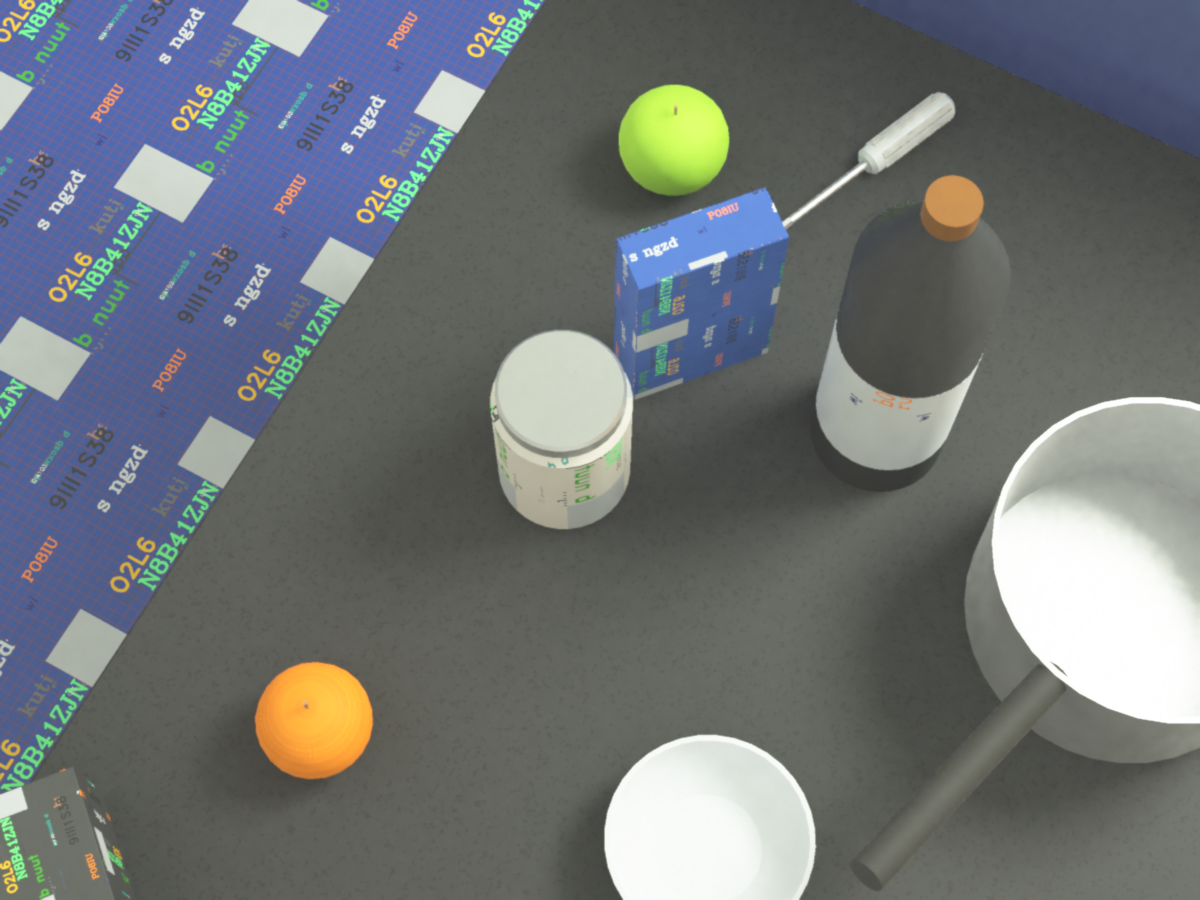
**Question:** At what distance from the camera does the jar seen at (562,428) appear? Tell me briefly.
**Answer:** Roughly 1.18 m from the viewpoint.

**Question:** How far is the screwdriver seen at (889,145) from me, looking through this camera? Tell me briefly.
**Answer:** Roughly 1.38 m from the viewpoint.

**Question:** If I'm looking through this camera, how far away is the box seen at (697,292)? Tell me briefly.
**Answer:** Roughly 1.22 m from the viewpoint.

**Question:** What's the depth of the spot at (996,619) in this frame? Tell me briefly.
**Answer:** Close to 1.19 m.

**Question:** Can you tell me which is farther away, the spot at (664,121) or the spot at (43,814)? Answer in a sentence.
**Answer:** The spot at (664,121), it's more distant.

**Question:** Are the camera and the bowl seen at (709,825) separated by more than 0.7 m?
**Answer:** yes

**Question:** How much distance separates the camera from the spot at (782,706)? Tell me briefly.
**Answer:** Estimated at 1.26 m.

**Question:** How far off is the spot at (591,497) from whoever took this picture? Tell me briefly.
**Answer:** 1.25 m.

